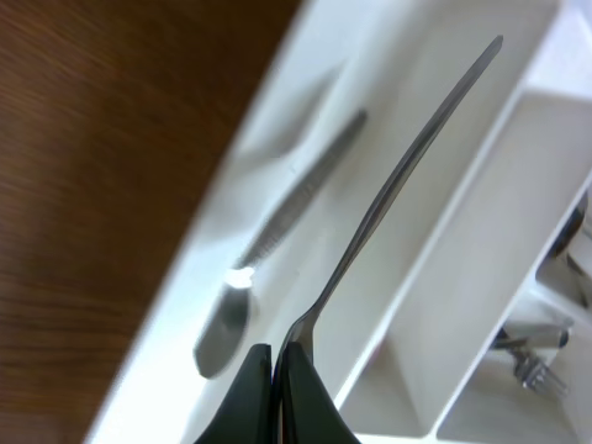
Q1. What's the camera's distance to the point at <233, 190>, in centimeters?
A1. Maybe 11.3cm.

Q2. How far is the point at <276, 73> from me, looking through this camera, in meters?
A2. Estimated at 0.108m.

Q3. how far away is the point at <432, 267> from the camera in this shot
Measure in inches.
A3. 9.4in or so.

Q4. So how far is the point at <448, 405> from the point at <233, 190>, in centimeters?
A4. Somewhere around 17.7cm.

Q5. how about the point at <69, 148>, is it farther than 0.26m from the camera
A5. no

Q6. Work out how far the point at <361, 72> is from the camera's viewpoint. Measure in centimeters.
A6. Its depth is about 17.6cm.

